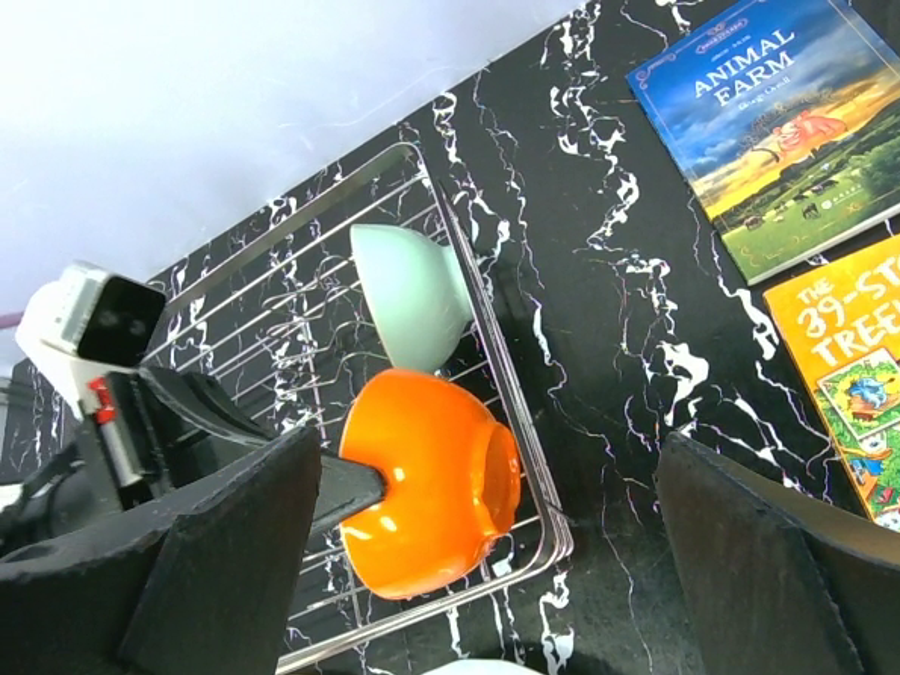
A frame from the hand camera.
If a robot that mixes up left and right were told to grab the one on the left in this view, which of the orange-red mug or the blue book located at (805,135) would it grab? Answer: the blue book
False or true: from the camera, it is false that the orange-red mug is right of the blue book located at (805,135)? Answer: true
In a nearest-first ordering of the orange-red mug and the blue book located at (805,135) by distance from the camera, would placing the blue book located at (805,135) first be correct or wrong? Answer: wrong
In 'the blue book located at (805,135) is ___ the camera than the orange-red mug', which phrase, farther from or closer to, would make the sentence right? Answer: farther from
